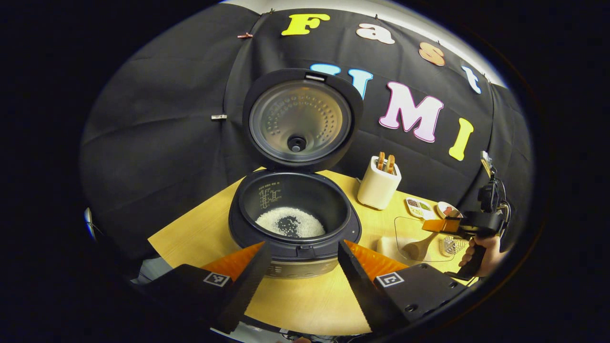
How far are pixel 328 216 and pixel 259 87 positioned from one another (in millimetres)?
336

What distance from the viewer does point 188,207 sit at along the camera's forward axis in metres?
0.734

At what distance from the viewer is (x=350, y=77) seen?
62.1 cm

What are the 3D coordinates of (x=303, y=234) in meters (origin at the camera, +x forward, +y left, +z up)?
(0.320, 0.004, -0.155)

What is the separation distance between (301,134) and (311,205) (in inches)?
7.90

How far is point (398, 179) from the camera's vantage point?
0.464 m

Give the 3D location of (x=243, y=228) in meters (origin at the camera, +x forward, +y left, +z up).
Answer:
(0.197, 0.091, -0.091)

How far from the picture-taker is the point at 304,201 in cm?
38.9

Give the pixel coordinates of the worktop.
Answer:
[305, 305]

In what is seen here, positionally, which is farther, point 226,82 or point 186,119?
point 226,82

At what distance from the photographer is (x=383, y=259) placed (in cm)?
9.0

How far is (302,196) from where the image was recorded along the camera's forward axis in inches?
15.23

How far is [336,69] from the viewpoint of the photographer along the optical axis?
2.031ft

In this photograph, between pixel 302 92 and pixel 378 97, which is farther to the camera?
pixel 378 97

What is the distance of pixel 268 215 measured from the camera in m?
0.356

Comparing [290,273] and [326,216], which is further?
[326,216]

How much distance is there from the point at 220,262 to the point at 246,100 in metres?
0.273

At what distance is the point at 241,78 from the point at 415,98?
41.03 inches
